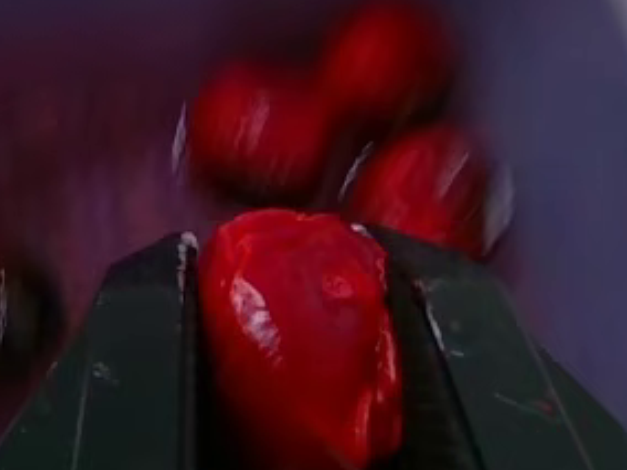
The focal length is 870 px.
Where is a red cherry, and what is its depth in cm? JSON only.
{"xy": [303, 367], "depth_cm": 7.2}
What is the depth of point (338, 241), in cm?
8.0
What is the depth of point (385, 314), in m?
0.077
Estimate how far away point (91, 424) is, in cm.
6.3
